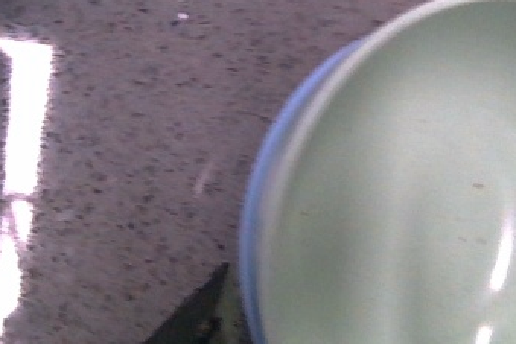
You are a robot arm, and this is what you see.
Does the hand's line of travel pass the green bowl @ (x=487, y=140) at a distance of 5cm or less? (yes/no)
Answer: no
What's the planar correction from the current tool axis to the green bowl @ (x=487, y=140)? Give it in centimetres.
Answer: 5.2cm right, then 4.1cm down
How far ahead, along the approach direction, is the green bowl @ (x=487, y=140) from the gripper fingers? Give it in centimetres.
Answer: ~11.9cm
